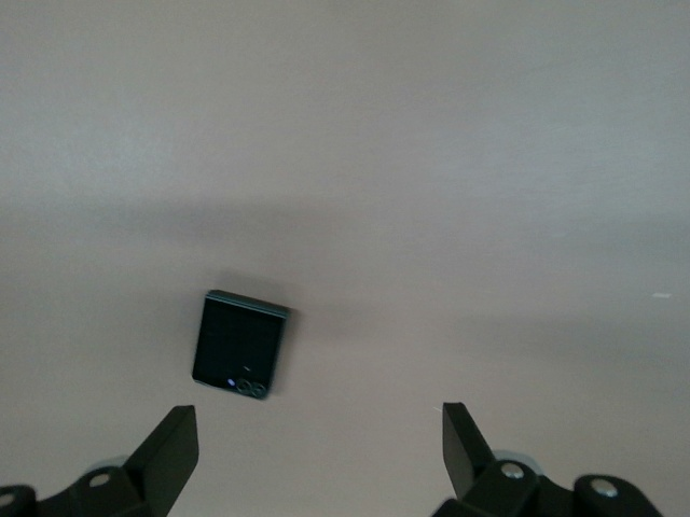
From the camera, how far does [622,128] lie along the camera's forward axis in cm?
31.7

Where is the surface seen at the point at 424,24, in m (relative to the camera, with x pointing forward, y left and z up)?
(0.314, -0.058, 0.179)

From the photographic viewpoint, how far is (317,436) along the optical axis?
37.8 cm

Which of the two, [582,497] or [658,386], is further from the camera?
[658,386]

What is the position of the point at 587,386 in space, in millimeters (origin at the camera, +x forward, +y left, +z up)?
(352, -204, -107)

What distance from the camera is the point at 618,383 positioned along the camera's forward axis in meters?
0.35

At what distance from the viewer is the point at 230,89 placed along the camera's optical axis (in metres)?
0.33

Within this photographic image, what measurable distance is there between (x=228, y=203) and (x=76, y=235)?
141 mm

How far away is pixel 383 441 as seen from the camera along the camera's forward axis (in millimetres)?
374

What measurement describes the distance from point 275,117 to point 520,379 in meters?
0.30

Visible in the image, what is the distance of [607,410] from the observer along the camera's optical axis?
0.35m

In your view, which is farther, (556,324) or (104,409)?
(104,409)

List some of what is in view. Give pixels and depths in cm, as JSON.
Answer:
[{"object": "phone", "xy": [239, 345], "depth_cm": 35.5}]

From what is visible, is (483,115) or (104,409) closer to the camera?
(483,115)

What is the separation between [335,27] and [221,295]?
9.19 inches

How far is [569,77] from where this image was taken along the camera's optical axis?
31.3 centimetres

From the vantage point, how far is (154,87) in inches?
13.21

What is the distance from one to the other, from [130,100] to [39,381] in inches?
10.83
